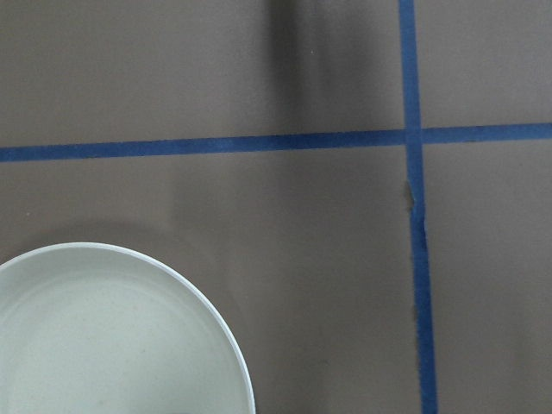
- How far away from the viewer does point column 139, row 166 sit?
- About 26.4 centimeters.
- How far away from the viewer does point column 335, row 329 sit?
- About 25.1 centimeters.
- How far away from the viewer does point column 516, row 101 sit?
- About 25.1 centimeters.
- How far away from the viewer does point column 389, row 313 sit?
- About 24.9 centimeters.
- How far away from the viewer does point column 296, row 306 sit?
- About 25.3 centimeters.
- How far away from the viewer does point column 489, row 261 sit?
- About 24.8 centimeters.
